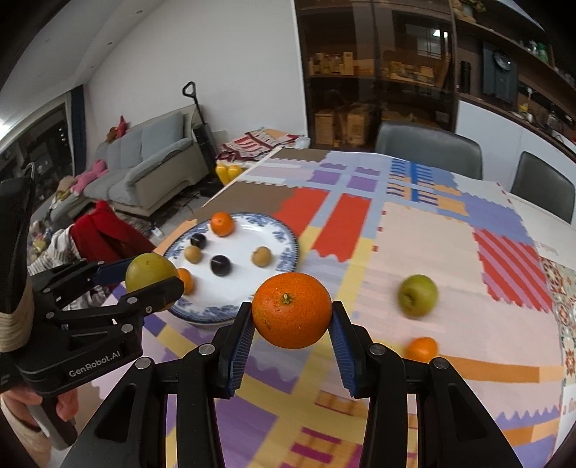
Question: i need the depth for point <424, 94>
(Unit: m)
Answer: Point <424, 94> sits about 0.856 m away.

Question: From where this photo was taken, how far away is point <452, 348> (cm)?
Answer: Roughly 18.4 cm.

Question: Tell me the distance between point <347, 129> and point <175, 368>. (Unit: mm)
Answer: I get 1423 mm.

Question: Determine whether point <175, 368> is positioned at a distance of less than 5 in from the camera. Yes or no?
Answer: yes

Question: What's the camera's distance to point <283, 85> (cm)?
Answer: Depth: 130.7 cm.

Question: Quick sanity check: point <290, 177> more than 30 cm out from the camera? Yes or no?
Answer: yes

